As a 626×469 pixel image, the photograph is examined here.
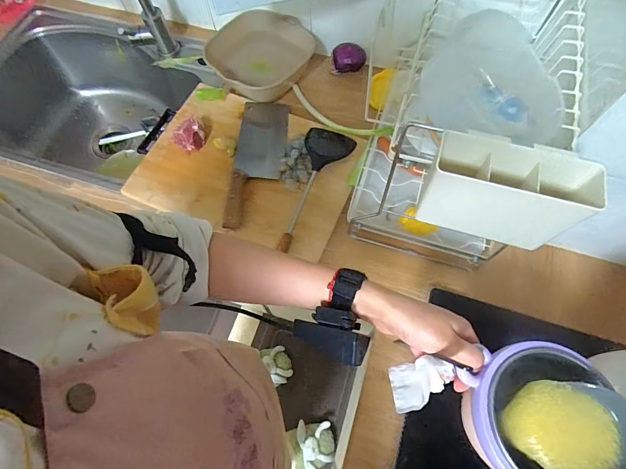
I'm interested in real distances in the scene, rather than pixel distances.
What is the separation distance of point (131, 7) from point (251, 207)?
673mm

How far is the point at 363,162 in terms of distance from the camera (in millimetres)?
678

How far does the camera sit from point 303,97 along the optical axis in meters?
0.782

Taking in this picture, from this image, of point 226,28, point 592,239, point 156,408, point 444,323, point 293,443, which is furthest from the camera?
point 293,443

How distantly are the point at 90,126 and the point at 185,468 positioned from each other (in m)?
1.081

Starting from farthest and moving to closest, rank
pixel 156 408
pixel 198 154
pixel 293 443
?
pixel 293 443 > pixel 198 154 > pixel 156 408

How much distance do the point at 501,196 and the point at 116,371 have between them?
0.348 m

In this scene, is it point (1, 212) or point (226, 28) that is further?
point (226, 28)

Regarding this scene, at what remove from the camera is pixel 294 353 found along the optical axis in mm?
1268

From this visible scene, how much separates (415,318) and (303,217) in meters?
0.356

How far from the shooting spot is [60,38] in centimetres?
90.9

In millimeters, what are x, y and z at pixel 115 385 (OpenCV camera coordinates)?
(-126, 96, 228)

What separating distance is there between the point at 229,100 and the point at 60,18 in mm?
531

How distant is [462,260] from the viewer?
614 millimetres

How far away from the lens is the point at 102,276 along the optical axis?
261 millimetres

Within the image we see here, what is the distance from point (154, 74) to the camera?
38.75 inches

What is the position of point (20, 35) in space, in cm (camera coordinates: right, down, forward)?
(-73.6, -50.1, 89.9)

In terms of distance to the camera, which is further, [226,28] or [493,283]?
[226,28]

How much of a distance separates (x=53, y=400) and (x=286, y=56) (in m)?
0.811

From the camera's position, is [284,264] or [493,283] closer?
[284,264]

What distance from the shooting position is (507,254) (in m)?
0.612

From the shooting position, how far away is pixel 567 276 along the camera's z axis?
60.2cm

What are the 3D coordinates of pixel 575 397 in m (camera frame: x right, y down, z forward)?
(0.225, 0.140, 0.306)
